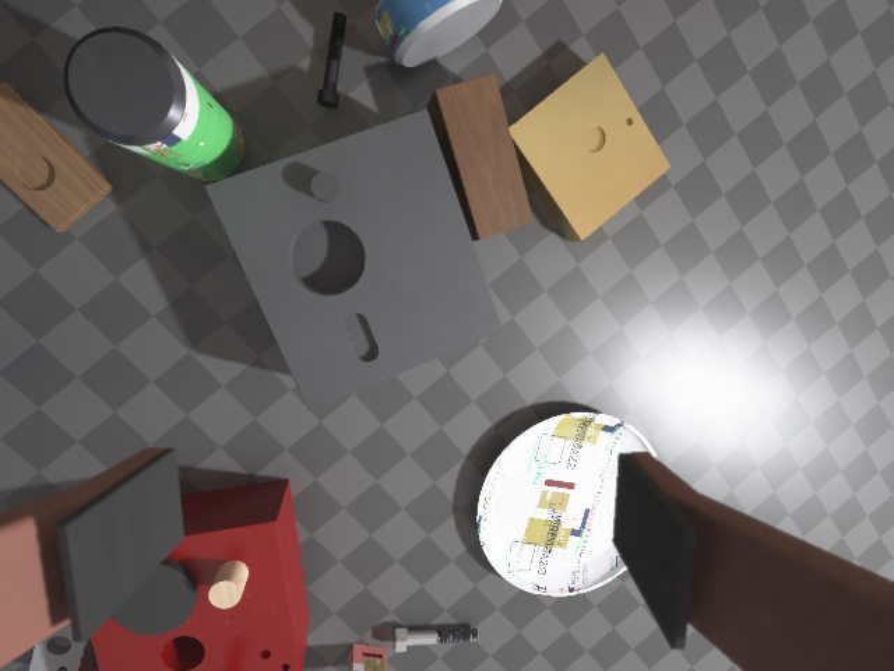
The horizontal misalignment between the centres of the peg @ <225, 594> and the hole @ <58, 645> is 17 centimetres.
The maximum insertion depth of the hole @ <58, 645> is 1 centimetre.
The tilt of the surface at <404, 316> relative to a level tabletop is 0 degrees.
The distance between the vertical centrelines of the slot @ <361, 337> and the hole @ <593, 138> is 24 centimetres.
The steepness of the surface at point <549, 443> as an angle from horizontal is 0 degrees.
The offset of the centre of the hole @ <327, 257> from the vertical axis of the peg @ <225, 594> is 24 centimetres.
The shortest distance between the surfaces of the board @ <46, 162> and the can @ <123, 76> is 5 centimetres.
